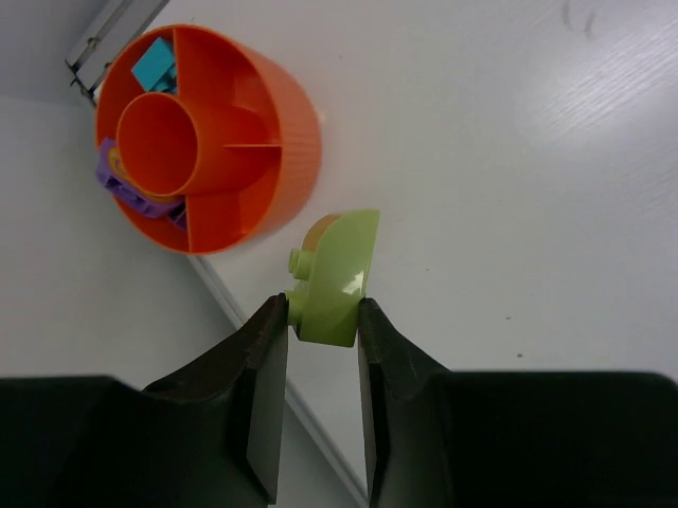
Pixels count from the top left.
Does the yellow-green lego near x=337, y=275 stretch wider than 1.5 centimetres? yes
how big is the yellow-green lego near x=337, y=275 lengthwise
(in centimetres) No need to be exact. approx. 4 centimetres
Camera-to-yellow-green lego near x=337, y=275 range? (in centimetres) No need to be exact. approx. 14 centimetres
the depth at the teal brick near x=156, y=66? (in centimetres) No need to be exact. approx. 27 centimetres
